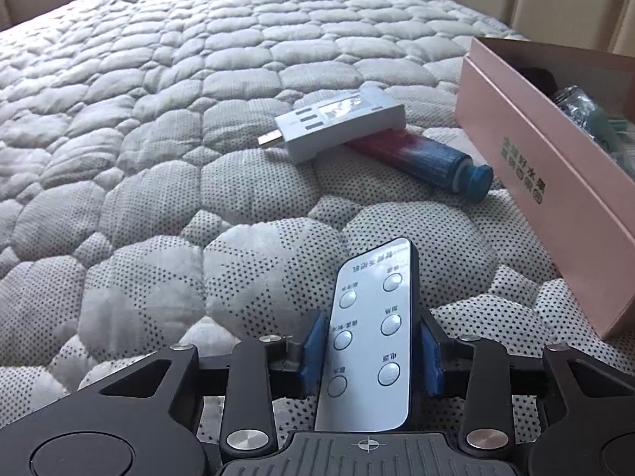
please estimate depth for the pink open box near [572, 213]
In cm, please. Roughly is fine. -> 18 centimeters
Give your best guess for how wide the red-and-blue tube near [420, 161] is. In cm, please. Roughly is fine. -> 3 centimeters
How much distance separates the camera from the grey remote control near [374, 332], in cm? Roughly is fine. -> 13 centimeters
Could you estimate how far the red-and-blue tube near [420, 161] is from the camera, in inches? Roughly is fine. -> 9 inches
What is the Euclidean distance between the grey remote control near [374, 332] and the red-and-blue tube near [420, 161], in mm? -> 131 millimeters
